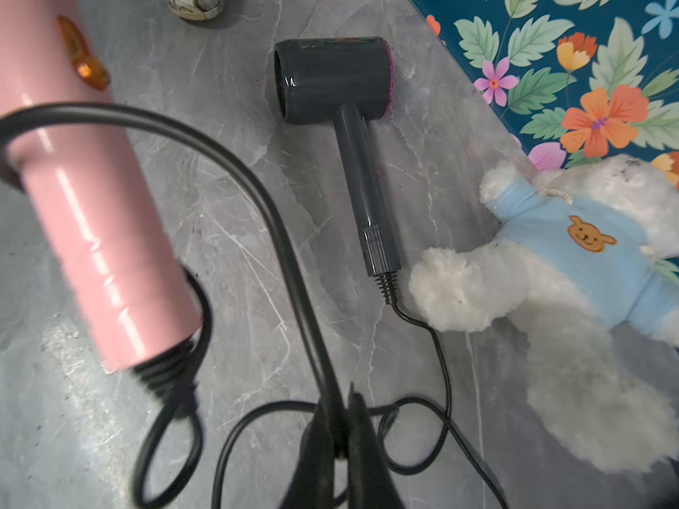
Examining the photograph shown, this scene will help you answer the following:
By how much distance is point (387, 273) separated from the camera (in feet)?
0.909

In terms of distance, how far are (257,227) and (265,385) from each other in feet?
0.455

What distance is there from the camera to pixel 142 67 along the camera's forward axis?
0.980ft

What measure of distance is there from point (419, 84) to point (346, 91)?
0.158 m

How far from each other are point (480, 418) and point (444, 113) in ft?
1.126

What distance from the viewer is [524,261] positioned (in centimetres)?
26.6

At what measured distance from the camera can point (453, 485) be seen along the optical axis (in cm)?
27.0

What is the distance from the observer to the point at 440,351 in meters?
0.291

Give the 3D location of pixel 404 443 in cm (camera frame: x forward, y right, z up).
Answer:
(26.8, 5.9, -16.2)

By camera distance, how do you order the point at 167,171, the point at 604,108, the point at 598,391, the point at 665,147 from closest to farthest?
1. the point at 598,391
2. the point at 167,171
3. the point at 665,147
4. the point at 604,108

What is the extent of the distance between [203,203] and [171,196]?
3.1 centimetres

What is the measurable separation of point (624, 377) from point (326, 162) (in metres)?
0.293

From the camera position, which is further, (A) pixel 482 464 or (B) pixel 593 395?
(A) pixel 482 464

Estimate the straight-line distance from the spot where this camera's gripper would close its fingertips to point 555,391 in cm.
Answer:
19.1

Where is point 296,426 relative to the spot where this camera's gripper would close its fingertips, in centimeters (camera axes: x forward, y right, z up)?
(15.4, -3.6, -9.1)

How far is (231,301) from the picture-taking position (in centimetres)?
26.3

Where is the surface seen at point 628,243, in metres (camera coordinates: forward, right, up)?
(0.263, 0.259, 0.009)

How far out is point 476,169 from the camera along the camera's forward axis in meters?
0.374

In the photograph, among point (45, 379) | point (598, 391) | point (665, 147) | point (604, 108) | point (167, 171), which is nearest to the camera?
point (598, 391)

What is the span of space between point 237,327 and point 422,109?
0.337 m

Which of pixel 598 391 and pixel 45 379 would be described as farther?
pixel 45 379

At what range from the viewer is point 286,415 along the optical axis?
0.250 m

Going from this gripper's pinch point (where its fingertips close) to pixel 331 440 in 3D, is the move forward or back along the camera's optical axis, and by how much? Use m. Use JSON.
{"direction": "back", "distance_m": 0.022}

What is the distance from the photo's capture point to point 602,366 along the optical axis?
197 millimetres

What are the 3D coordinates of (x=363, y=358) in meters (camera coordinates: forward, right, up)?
(0.279, 0.023, -0.093)

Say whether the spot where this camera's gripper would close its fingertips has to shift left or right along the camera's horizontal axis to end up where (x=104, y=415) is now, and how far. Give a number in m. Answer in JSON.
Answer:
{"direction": "left", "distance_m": 0.182}
